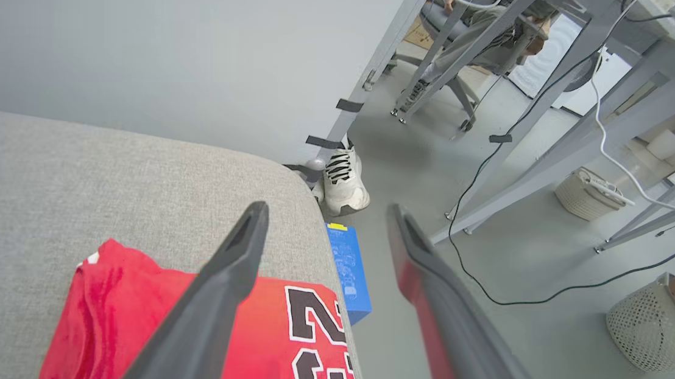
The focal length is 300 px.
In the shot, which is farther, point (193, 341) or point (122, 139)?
point (122, 139)

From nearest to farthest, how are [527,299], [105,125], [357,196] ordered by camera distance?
[105,125], [357,196], [527,299]

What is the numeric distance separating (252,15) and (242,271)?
0.42m

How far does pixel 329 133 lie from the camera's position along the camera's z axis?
0.59 meters

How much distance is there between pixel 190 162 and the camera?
1.108 ft

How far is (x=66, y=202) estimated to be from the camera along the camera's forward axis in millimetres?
233

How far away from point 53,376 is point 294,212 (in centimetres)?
26.4

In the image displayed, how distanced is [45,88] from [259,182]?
14.87 inches

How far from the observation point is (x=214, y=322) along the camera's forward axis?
69 mm

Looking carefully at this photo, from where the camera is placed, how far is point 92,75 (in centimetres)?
41.2

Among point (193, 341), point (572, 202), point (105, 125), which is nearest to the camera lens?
point (193, 341)

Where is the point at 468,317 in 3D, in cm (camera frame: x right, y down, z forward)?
(2.8, 2.8, 6.7)

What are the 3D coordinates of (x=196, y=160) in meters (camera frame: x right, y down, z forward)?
(-0.169, -0.035, 0.346)

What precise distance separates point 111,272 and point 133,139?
20.6 centimetres

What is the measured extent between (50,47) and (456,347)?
1.877 feet

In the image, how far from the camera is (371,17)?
0.43m

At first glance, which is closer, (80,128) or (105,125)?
(80,128)

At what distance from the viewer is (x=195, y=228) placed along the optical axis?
28.2 centimetres

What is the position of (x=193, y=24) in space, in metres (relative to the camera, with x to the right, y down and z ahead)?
(-0.199, -0.229, 0.390)

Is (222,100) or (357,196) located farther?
(357,196)

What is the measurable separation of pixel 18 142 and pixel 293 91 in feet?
1.19

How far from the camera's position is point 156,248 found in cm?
24.9

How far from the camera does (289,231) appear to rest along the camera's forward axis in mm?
350
